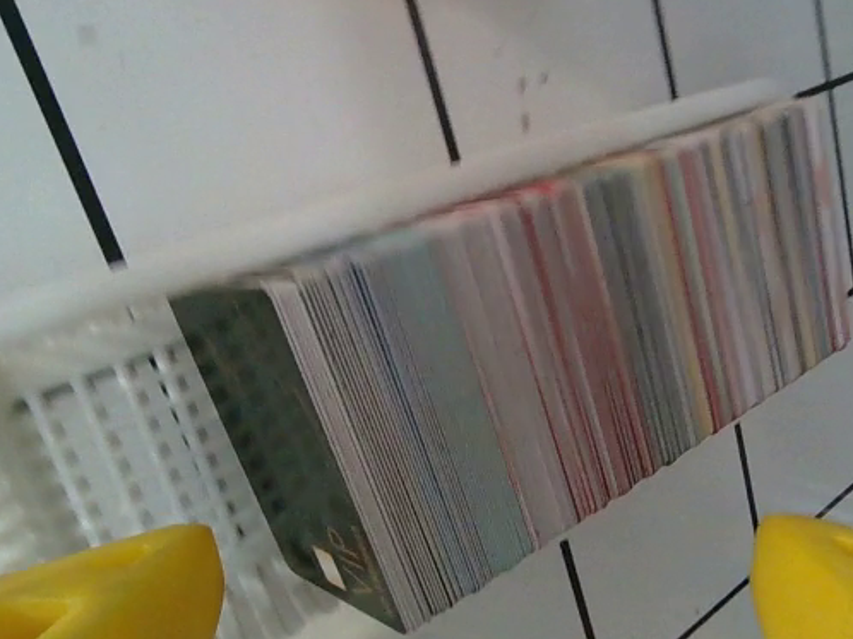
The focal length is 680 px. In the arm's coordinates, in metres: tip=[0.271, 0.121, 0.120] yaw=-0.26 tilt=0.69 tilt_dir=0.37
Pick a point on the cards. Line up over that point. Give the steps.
Cards: pixel (603, 331)
Spot straight below the gripper: (339, 461)
Error right in the picture ≈ 0.071 m
Error up in the picture ≈ 0.020 m
Picture right, in the arm's axes = (cos(yaw), sin(yaw)) = (cos(-0.26), sin(-0.26)) = (0.966, -0.257)
Picture up, in the arm's axes = (-sin(yaw), cos(yaw)) = (0.257, 0.966)
Move = error right · picture right + error up · picture up = 0.071 · (0.966, -0.257) + 0.020 · (0.257, 0.966) = (0.074, 0.001) m
Goal = tip + move = (0.271, 0.121) + (0.074, 0.001) = (0.345, 0.122) m
Length of the move = √(0.074² + 0.001²) = 0.074 m
Lined up to begin with (within 0.02 m)? 0.074 ≥ 0.02, so no
